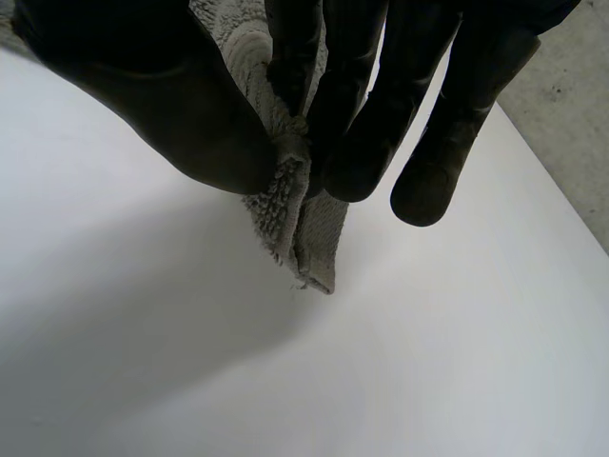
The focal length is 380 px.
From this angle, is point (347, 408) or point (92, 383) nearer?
point (92, 383)

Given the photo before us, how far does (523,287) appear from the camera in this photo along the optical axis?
0.363m

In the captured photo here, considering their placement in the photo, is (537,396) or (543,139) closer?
(537,396)

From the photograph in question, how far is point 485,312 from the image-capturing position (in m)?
0.300

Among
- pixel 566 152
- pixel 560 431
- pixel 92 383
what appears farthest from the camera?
pixel 566 152

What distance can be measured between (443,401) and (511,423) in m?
0.067

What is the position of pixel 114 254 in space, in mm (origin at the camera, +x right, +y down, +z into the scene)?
(-84, 13, 169)

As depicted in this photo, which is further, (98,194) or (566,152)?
(566,152)

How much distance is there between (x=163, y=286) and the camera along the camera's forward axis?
17.3cm

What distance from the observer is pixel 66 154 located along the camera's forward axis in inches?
6.99

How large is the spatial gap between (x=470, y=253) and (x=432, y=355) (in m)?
0.130

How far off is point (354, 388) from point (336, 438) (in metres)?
0.028

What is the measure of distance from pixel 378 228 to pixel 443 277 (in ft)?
0.224

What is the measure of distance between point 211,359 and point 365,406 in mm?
88

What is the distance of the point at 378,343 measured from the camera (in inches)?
8.85

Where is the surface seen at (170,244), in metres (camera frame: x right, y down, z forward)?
(-0.064, 0.009, 0.184)

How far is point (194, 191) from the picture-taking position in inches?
7.97

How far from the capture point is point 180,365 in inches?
6.37

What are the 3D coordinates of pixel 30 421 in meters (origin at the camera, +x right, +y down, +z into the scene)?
(-0.097, 0.070, 0.133)

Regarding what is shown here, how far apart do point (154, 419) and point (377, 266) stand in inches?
6.45

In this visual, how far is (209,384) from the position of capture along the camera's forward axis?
0.163 m

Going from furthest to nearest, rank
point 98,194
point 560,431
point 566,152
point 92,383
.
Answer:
point 566,152
point 560,431
point 98,194
point 92,383

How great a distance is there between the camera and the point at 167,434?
147 millimetres
